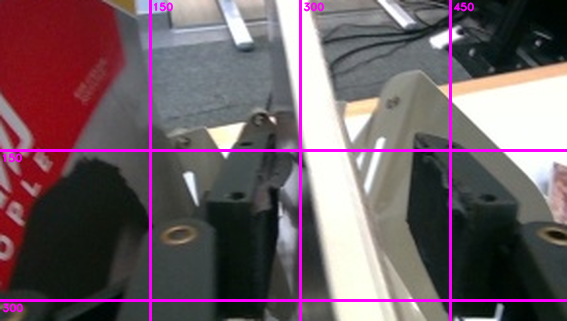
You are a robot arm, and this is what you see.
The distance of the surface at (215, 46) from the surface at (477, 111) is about 1377 millimeters.
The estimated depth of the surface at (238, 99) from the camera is 1500 millimeters.
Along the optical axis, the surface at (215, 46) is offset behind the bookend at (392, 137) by 1429 millimeters.
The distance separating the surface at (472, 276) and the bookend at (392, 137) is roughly 221 millimeters.
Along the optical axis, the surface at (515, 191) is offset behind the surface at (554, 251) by 142 millimeters.
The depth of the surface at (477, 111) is 503 millimeters.
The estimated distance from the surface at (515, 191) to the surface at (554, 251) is 161 millimeters.
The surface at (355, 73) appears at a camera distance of 1658 millimeters.
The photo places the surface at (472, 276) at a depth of 78 millimeters.
